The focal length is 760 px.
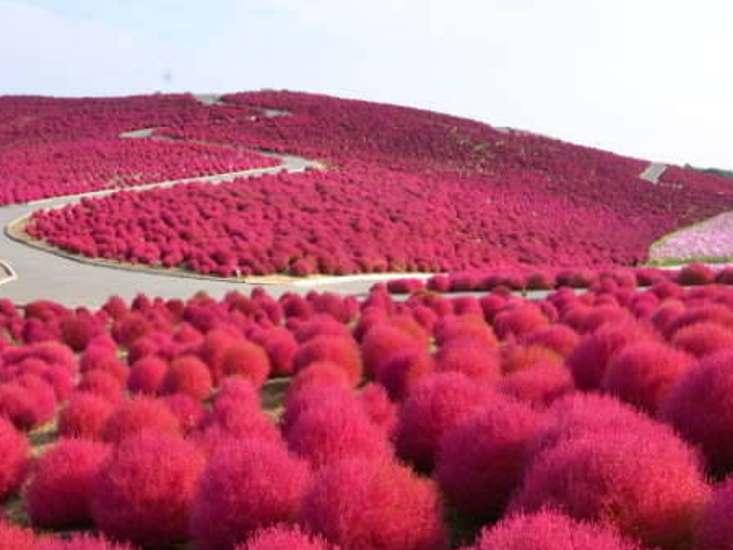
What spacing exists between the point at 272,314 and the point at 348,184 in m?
23.4

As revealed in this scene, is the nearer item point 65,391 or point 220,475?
point 220,475

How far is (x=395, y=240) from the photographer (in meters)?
31.2

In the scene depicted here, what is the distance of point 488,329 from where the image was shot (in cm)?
1101

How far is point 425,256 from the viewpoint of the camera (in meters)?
29.5

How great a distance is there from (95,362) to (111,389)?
6.80 ft

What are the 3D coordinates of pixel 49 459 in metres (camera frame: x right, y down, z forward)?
(-2.63, 1.53, 6.00)

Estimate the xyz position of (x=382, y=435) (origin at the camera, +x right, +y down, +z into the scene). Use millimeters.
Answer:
(126, 1294, 6073)

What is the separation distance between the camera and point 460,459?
5.10 metres

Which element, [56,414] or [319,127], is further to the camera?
[319,127]

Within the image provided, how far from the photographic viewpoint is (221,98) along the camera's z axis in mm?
62610

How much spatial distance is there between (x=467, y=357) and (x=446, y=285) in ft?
44.9

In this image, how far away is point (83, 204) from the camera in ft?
104

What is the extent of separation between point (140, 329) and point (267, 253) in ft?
41.1

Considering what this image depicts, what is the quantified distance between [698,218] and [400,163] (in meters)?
16.6

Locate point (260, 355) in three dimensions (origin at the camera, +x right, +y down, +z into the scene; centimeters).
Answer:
(-147, 112, 1033)

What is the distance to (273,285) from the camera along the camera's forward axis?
75.6ft

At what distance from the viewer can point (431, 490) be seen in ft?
15.1

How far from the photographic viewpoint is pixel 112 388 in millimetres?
9210

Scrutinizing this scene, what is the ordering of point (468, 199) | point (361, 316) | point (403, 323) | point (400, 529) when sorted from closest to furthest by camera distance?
point (400, 529)
point (403, 323)
point (361, 316)
point (468, 199)

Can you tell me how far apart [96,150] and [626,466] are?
44.7 meters

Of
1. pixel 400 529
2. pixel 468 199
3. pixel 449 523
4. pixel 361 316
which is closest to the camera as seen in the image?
pixel 400 529

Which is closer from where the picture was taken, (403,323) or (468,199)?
(403,323)
